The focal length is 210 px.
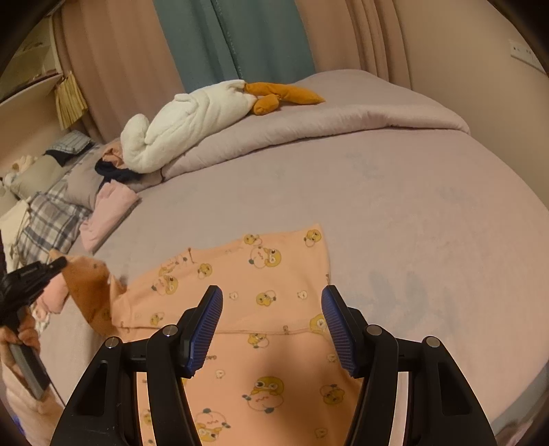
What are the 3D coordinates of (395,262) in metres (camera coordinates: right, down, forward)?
(0.162, 0.035, 0.251)

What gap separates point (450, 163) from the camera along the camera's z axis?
350mm

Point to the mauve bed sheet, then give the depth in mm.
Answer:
(412, 213), 297 mm

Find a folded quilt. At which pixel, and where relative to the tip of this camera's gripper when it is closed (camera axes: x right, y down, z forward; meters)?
(343, 120), offset (0.193, -0.362, 0.381)

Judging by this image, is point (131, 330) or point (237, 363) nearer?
point (237, 363)

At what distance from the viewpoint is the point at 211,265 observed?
333 millimetres

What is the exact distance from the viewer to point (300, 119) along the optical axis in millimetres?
533

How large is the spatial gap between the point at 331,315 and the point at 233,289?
216 millimetres

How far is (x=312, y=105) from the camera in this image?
671 mm

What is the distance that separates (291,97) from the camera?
2.192ft

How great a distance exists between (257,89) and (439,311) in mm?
842

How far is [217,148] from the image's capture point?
23.21 inches

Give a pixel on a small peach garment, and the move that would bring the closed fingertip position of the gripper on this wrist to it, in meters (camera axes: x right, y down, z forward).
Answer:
(275, 302), offset (0.000, 0.046, 0.130)

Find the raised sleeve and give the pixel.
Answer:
(89, 295)

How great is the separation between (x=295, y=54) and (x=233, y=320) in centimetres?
137.8

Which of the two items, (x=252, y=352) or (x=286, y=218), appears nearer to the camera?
(x=252, y=352)

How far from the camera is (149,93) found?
100.3 cm

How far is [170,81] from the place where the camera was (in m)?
0.98

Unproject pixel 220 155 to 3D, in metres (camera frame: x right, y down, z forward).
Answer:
(-0.165, -0.246, 0.595)

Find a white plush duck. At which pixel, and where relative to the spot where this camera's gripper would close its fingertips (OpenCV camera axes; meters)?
(192, 120), offset (-0.260, -0.404, 0.435)

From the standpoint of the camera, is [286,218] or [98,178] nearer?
[286,218]

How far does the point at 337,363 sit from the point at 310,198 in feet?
0.93
